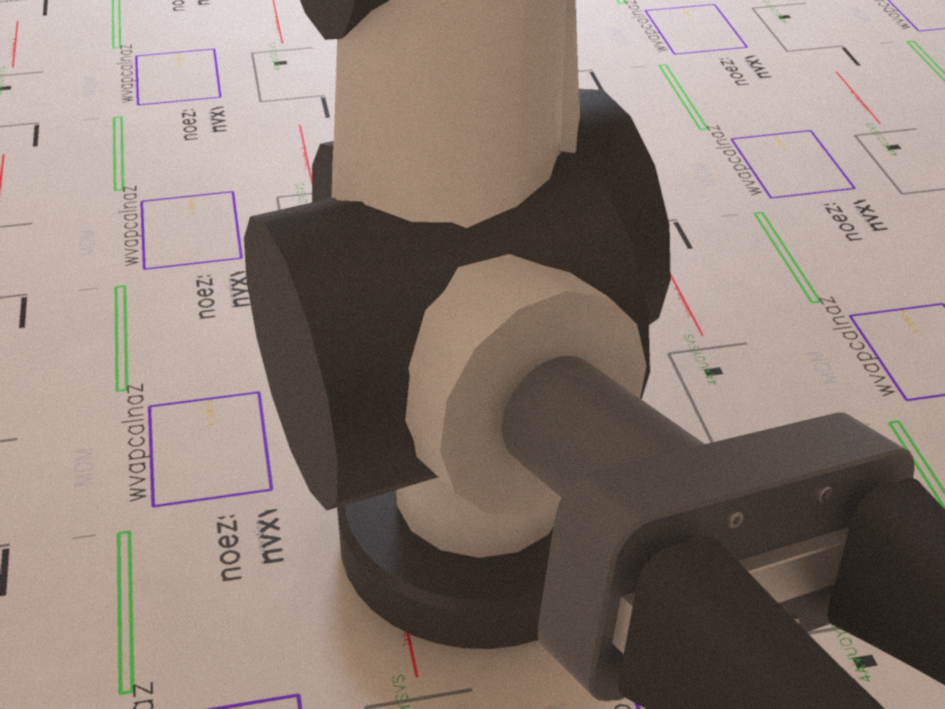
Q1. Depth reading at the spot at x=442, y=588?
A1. 63.1 centimeters

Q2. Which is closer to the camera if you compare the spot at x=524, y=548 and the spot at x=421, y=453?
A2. the spot at x=421, y=453

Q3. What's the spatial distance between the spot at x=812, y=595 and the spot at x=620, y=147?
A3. 21.6 centimeters

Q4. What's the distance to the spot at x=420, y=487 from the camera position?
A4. 63.3 centimeters

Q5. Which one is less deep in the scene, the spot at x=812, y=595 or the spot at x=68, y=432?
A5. the spot at x=812, y=595

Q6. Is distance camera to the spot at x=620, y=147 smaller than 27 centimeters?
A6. no

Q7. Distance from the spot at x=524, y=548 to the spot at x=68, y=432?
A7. 27.7 centimeters

